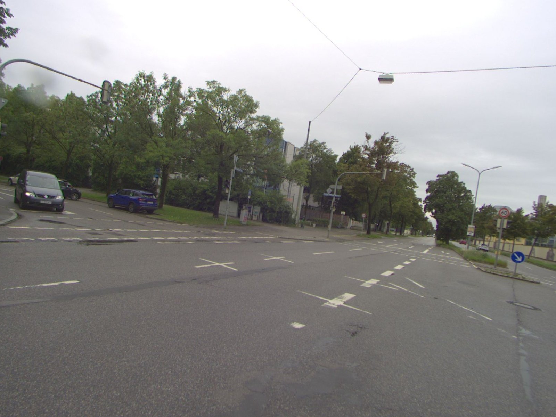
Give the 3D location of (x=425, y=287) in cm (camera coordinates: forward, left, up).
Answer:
(1001, -420, -220)

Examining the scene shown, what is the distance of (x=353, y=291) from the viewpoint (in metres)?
7.95

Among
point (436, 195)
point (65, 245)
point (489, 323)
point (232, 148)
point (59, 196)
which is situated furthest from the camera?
point (436, 195)

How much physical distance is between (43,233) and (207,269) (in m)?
5.46

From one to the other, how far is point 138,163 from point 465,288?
42944mm

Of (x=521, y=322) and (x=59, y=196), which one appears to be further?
(x=59, y=196)

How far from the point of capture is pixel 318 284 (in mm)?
8219

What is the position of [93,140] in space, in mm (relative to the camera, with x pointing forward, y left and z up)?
(30545, 16819, 5925)

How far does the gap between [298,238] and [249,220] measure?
9.37m

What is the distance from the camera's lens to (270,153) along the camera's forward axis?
2796 cm

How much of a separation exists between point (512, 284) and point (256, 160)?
1840 cm

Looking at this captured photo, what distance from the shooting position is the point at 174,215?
2587 centimetres

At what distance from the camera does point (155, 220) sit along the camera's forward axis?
2140cm

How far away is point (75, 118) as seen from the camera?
34713mm

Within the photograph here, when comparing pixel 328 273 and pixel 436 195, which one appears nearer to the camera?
pixel 328 273

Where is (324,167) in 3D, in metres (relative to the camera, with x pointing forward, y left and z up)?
(47.32, -6.28, 5.38)

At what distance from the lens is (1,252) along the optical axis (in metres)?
6.55

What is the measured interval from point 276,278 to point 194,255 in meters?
2.93

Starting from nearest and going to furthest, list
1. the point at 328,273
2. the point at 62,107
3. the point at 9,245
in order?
the point at 9,245
the point at 328,273
the point at 62,107

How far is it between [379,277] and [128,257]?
744 centimetres

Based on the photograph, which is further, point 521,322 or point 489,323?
point 521,322

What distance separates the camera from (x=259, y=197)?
38.8m

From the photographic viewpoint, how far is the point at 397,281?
1051cm
